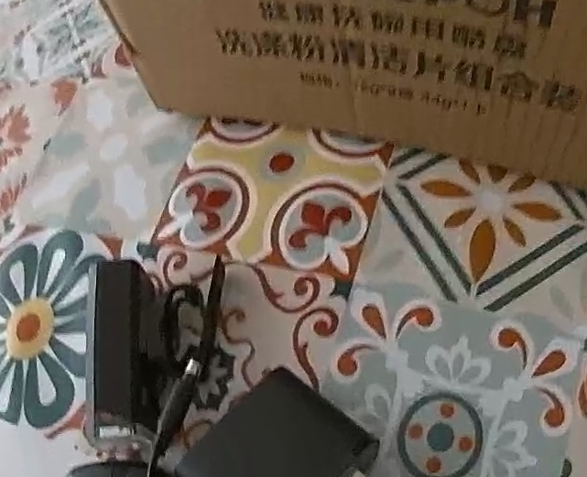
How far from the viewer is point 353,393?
19.4 cm

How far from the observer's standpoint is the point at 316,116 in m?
0.24

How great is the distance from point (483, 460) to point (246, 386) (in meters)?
0.09

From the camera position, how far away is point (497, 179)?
0.23 metres

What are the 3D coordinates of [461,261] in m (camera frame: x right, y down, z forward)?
(0.064, 0.007, 0.211)

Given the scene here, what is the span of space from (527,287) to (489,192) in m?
0.04

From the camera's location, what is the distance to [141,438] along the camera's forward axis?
180 mm

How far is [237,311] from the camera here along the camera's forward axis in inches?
8.59

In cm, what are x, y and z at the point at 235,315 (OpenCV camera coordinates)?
(-2.2, 3.0, 21.8)

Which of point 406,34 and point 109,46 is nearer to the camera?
point 406,34

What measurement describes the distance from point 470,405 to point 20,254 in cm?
21.6

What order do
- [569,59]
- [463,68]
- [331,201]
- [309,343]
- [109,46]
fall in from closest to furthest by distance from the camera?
1. [569,59]
2. [463,68]
3. [309,343]
4. [331,201]
5. [109,46]

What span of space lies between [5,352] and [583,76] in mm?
256

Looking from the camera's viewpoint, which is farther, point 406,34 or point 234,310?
point 234,310

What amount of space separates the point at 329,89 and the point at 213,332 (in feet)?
0.34

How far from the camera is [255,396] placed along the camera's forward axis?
0.17 metres

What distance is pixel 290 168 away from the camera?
24.7 cm

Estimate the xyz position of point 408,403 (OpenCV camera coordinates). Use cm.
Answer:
(4.0, 5.7, 18.8)

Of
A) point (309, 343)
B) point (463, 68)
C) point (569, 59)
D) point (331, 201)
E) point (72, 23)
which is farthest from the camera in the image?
point (72, 23)

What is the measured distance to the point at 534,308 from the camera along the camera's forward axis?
197mm

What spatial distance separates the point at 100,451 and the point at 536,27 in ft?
0.70

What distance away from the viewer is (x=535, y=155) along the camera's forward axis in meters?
0.21

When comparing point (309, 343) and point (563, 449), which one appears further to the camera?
point (309, 343)
